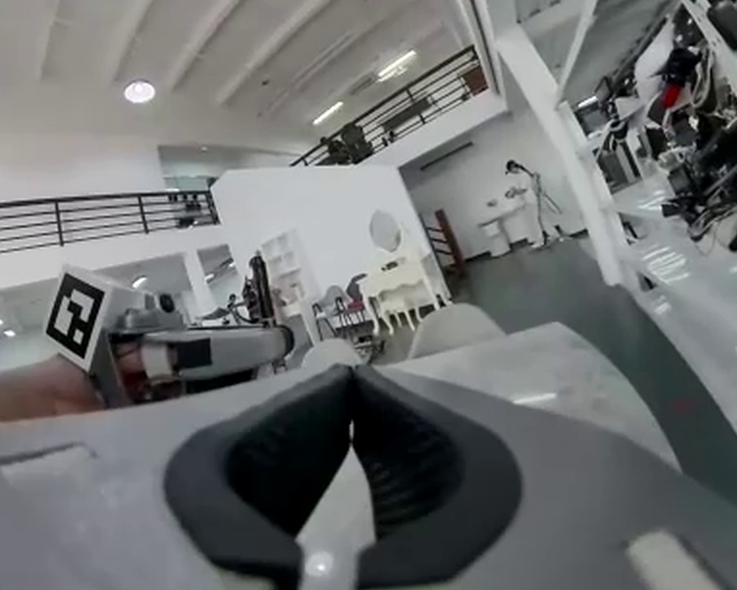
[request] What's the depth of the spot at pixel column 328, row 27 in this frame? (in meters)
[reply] Roughly 4.574 meters.
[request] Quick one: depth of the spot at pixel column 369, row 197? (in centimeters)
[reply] 403.8 centimeters, roughly.
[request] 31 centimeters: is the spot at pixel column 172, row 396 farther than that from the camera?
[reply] No.
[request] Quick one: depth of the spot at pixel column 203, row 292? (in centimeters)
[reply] Approximately 523.9 centimeters.
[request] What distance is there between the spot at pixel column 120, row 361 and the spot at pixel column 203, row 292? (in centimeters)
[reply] 589.0 centimeters
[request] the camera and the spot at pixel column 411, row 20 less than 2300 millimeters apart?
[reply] No.
